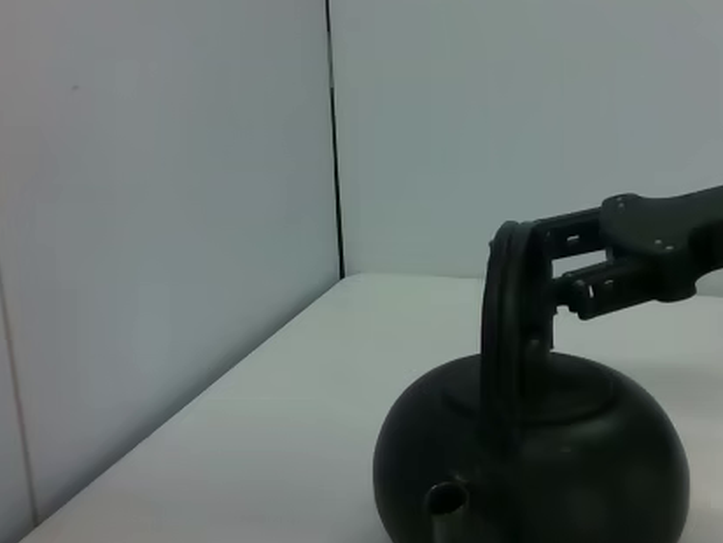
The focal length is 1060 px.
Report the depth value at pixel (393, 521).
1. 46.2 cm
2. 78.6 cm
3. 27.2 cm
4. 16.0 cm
1. 46.2 cm

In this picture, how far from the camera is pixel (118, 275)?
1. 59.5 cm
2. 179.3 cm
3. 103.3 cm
1. 59.5 cm

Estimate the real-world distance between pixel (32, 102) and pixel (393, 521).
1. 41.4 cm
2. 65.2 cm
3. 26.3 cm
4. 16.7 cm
3. 26.3 cm

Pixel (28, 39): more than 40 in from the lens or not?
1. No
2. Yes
1. No

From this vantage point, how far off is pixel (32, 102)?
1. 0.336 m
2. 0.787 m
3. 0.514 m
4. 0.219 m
3. 0.514 m

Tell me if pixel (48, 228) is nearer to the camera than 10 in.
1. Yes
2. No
2. No

